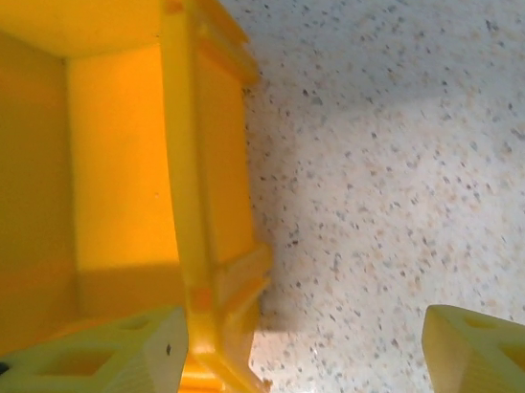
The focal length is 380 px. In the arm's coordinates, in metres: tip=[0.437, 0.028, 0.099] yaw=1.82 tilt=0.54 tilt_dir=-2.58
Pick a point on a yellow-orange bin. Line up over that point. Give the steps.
Yellow-orange bin: at (121, 65)
Spot straight below the gripper: (336, 265)
Offset right in the image ≈ -0.112 m
Offset up in the image ≈ 0.104 m
Image right, in the arm's axes = (cos(yaw), sin(yaw)) = (cos(1.82), sin(1.82)) = (-0.247, 0.969)
Image up, in the arm's axes = (-sin(yaw), cos(yaw)) = (-0.969, -0.247)
Move = offset right × image right + offset up × image up = -0.112 × (-0.247, 0.969) + 0.104 × (-0.969, -0.247) = (-0.073, -0.134) m
Target = tip + move = (0.437, 0.028) + (-0.073, -0.134) = (0.364, -0.106) m
Length of the move = √((-0.073)² + (-0.134)²) = 0.153 m
Lined up before the move (within 0.02 m)? 0.153 ≥ 0.02, so no
